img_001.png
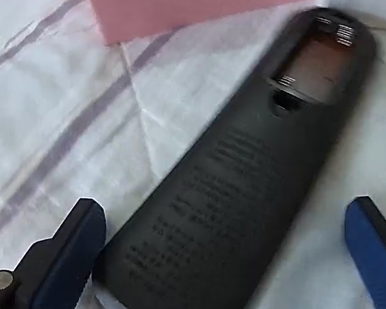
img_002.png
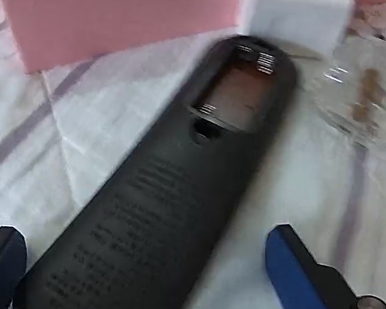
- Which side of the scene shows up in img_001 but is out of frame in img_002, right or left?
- Left
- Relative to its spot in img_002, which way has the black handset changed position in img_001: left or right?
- Right
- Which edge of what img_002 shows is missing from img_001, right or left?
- Right
